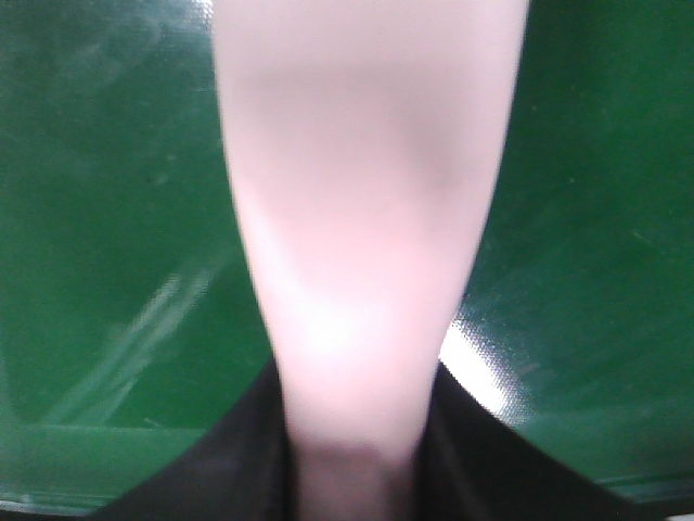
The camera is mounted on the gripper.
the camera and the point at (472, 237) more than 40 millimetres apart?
Yes.
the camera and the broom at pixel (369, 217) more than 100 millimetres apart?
No.
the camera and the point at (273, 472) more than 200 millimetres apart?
No.
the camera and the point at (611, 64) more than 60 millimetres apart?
Yes.
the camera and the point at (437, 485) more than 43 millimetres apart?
Yes.
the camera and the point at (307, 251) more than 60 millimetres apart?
Yes.
